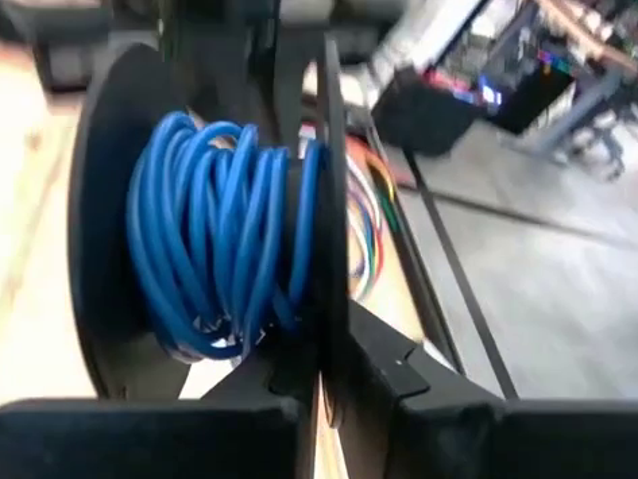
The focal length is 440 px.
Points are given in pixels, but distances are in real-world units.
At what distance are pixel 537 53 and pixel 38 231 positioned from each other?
3293 mm

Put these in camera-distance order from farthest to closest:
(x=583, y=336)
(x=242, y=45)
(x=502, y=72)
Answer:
(x=502, y=72) > (x=583, y=336) > (x=242, y=45)

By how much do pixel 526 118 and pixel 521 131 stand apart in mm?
107

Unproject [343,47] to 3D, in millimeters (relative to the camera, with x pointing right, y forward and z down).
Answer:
(12, 235, -103)

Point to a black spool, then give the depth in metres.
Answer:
(104,240), 0.086 metres

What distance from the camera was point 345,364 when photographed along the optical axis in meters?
0.079

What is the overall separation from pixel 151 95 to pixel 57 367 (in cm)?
28.9

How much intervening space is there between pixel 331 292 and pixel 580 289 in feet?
8.619

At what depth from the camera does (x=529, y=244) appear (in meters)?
2.383

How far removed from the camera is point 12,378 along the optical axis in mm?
291

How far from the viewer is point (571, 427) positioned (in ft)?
0.116

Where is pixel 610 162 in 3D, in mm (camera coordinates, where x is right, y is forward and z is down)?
(2342, 3709, -624)

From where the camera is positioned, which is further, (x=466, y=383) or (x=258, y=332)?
(x=258, y=332)

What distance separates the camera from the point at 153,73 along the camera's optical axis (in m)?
0.107

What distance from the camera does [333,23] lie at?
220mm

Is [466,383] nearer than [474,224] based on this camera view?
Yes

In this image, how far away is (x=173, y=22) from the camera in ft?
0.597

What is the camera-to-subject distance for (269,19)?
8.04 inches
